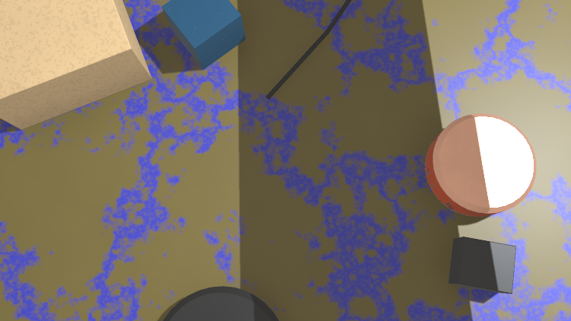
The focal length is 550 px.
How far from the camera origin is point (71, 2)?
450 mm

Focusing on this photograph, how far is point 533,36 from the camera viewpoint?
518 mm

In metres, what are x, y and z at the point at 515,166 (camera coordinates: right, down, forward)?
(0.188, 0.005, 0.457)

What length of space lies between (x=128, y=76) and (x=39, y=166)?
0.379ft

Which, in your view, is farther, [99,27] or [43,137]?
[43,137]

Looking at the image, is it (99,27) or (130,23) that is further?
(130,23)

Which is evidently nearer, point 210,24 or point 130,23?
point 210,24

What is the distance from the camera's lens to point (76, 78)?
0.452 meters

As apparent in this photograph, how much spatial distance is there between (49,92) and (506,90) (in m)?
0.404

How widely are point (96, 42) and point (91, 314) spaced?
229 mm

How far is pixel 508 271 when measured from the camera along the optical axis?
445 mm

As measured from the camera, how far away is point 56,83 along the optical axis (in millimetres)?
446

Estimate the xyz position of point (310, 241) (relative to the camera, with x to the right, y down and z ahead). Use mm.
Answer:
(21, 70, 480)

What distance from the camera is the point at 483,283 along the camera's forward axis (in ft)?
1.455

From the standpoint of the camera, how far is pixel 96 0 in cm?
45.0

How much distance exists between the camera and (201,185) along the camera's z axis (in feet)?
1.609

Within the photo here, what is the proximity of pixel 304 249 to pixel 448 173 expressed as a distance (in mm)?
136
